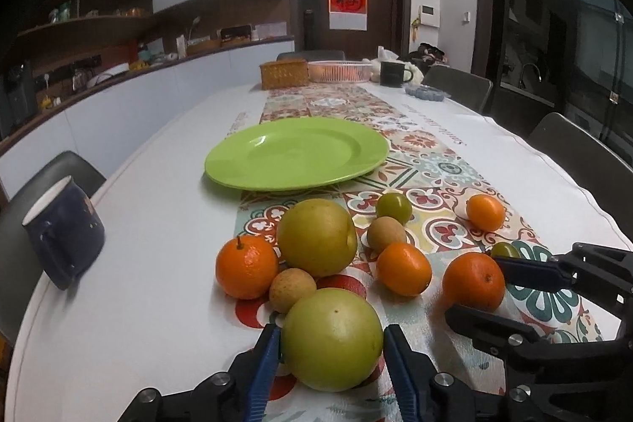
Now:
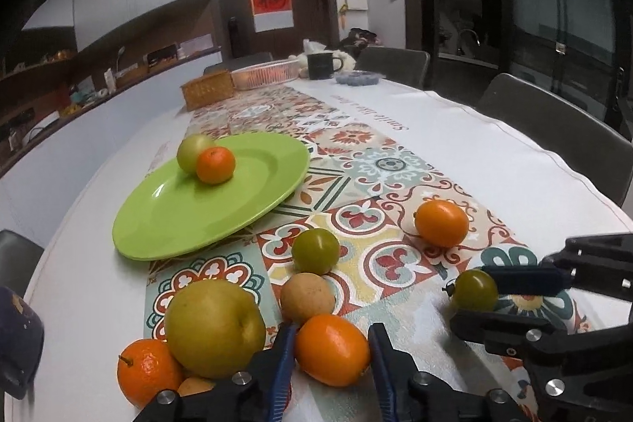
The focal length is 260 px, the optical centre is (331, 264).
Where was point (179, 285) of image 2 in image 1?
[271, 215]
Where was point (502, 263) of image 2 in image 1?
[527, 253]
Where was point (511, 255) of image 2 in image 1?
[534, 251]
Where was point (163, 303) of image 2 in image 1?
[255, 225]
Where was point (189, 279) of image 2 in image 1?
[282, 213]
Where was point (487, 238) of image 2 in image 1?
[517, 234]
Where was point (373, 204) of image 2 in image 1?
[434, 192]
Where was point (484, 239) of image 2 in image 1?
[515, 234]
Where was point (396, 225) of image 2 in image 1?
[450, 209]
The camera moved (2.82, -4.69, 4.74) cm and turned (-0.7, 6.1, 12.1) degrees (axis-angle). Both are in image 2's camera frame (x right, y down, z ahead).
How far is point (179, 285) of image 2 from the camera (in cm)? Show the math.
In image 1: (271, 215)
Lens distortion: too large to triangulate
Depth ≈ 16.7 cm
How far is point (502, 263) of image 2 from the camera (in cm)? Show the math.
In image 1: (527, 253)
Lens distortion: too large to triangulate
Depth ≈ 15.9 cm
